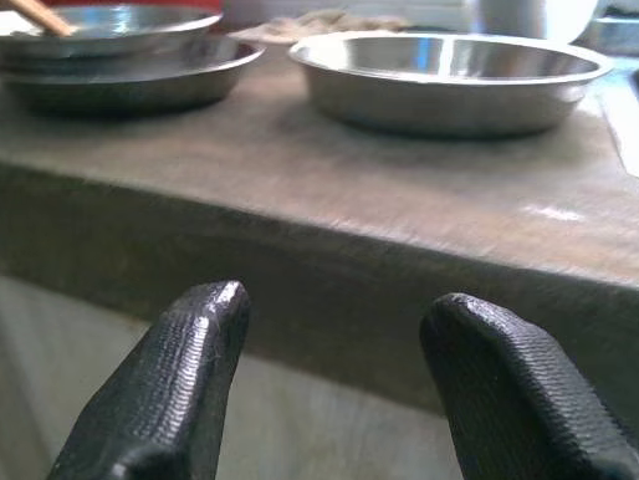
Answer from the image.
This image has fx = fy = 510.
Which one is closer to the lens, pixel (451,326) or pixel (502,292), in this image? pixel (451,326)
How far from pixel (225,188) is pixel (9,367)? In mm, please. 302 millimetres
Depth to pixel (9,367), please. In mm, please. 390 millimetres
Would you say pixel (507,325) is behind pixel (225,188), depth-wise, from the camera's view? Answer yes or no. no
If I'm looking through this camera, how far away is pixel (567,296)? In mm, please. 159 millimetres
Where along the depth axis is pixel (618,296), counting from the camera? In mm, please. 154 millimetres
